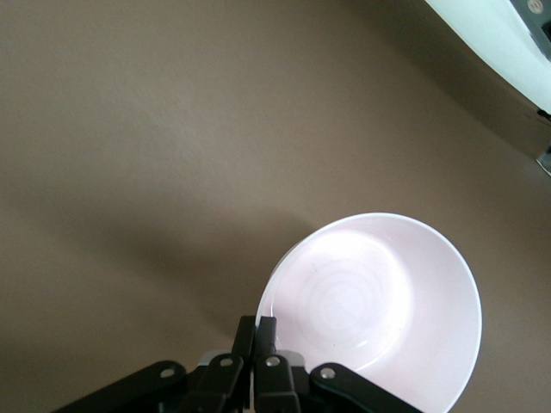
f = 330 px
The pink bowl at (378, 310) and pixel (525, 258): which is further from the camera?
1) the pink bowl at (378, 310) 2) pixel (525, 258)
2
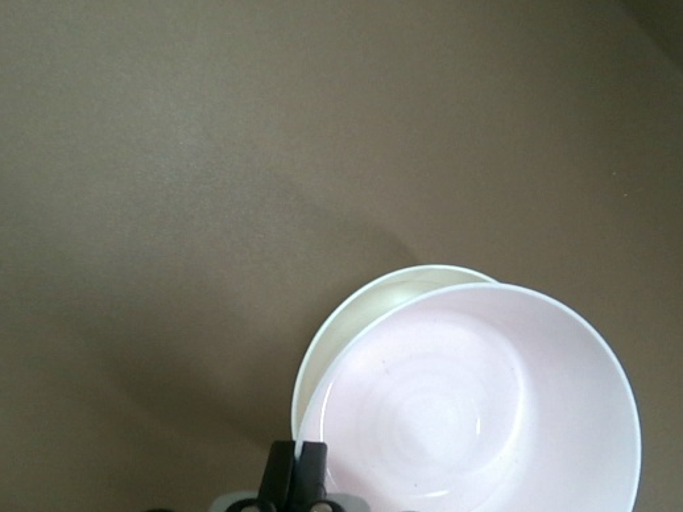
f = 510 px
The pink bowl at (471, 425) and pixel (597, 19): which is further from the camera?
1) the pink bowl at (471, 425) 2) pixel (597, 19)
2
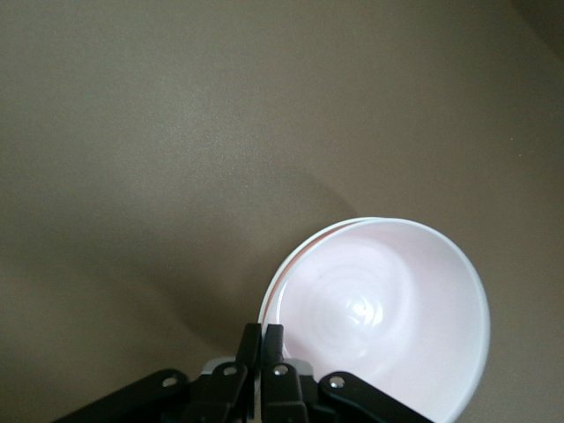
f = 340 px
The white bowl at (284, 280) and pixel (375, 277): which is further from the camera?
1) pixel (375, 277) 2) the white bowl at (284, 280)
1
